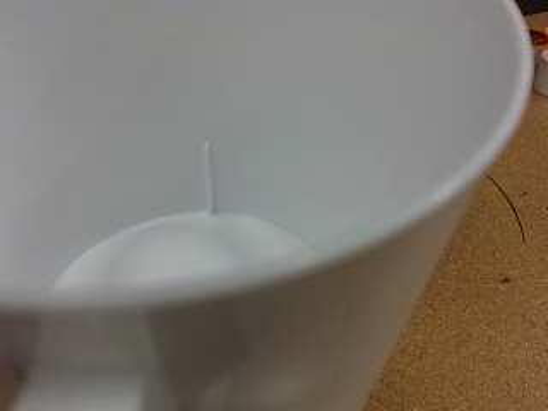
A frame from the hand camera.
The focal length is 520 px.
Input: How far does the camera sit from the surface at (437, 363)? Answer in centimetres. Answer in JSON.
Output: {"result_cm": 37.1}
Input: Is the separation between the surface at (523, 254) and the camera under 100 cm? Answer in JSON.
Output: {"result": true}
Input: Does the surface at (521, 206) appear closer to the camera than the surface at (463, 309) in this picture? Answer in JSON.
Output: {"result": false}
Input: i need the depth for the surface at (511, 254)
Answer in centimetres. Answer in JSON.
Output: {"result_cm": 44.9}
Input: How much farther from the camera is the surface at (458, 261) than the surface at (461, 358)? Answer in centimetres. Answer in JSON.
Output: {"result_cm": 6.6}
